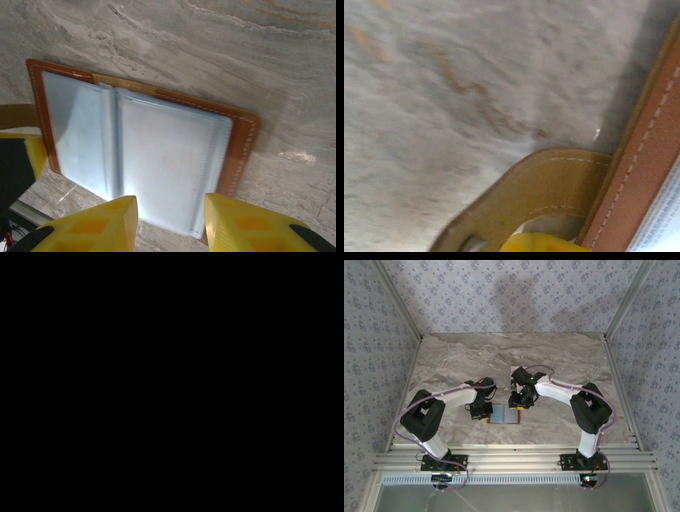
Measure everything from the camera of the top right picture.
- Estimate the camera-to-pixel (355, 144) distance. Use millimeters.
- roughly 73 millimeters
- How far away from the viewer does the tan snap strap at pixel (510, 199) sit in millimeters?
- roughly 70 millimeters
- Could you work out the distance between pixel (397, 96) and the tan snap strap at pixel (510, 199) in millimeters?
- roughly 35 millimeters
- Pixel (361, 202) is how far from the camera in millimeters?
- roughly 82 millimeters
